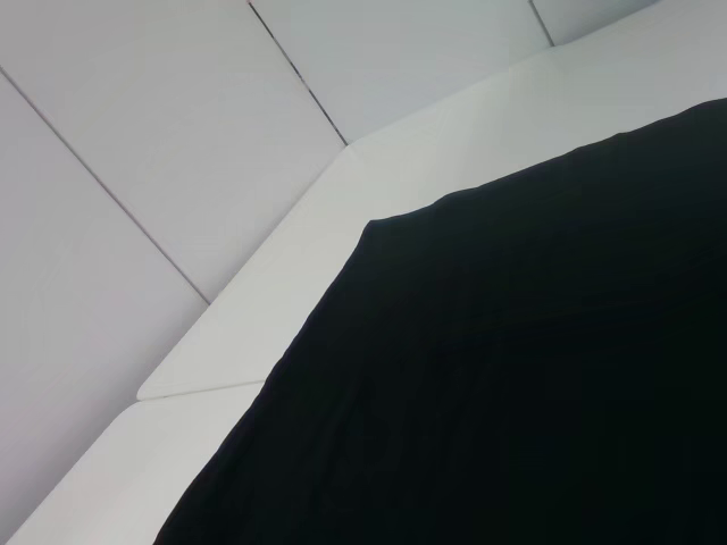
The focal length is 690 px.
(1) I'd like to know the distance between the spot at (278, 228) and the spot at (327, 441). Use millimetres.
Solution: 597
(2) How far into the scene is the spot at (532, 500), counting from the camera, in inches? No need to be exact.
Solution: 14
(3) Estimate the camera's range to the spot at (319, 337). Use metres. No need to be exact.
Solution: 0.65
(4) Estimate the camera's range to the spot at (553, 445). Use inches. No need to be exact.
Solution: 15
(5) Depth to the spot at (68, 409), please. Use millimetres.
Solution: 837
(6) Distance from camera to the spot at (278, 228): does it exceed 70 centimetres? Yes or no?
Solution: yes
